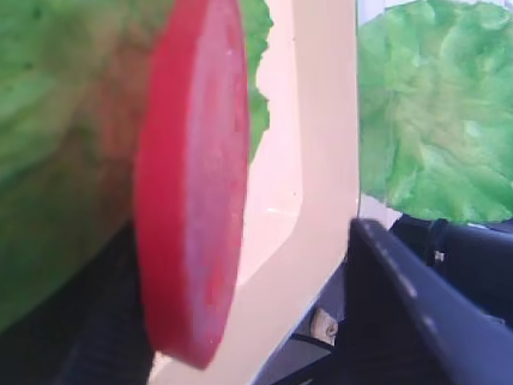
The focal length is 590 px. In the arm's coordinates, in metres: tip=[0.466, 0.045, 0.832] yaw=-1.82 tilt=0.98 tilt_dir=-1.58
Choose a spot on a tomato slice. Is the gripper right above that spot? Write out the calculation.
Tomato slice: at (191, 185)
Spot straight below the gripper: (132, 208)
Offset right in the image ≈ -0.029 m, ignoring height (the point only appears right of the landing spot because of the viewpoint)
Offset up in the image ≈ 0.021 m
Image right, in the arm's axes = (cos(yaw), sin(yaw)) = (cos(-1.82), sin(-1.82)) = (-0.247, -0.969)
Image up, in the arm's axes = (-sin(yaw), cos(yaw)) = (0.969, -0.247)
Move = offset right × image right + offset up × image up = -0.029 × (-0.247, -0.969) + 0.021 × (0.969, -0.247) = (0.028, 0.023) m
New position = tip + move = (0.466, 0.045) + (0.028, 0.023) = (0.494, 0.068) m
Length of the move = √(0.028² + 0.023²) = 0.036 m
Lined up (within 0.02 m)? 0.036 ≥ 0.02, so no
